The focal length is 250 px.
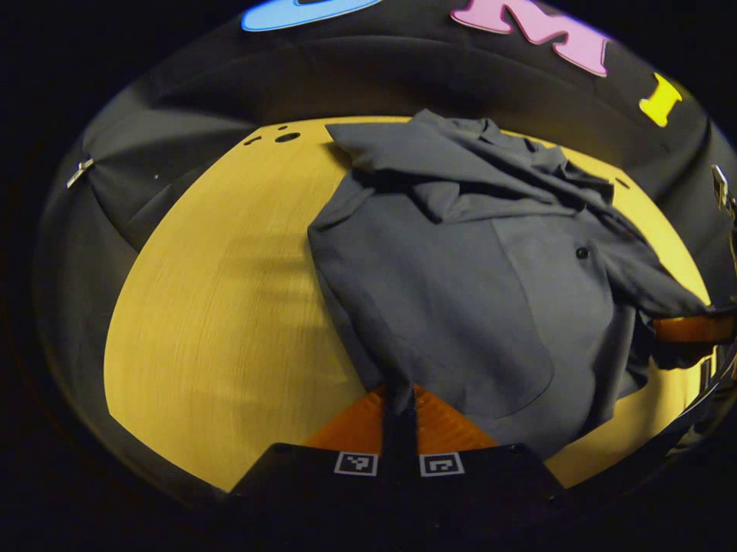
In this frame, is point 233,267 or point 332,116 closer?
point 233,267

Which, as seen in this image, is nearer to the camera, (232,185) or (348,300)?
(348,300)

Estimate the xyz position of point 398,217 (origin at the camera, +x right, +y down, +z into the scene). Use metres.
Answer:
(0.031, -0.071, 0.251)

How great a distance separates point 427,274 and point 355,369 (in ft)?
0.346

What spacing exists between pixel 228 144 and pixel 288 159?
31.2 cm

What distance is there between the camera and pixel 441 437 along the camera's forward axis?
79 mm

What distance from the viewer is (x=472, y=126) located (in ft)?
1.272

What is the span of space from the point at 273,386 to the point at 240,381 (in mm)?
32

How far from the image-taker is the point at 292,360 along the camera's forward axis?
0.173 m

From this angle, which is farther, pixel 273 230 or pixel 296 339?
pixel 273 230

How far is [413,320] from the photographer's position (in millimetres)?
185

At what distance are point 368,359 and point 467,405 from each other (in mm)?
82

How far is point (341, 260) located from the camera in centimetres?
22.1

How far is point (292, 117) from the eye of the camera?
45.5 centimetres

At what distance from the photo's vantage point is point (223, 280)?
0.740ft

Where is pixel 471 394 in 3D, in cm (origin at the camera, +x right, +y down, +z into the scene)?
(7.2, 9.8, 14.7)

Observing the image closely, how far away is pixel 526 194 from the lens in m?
0.252
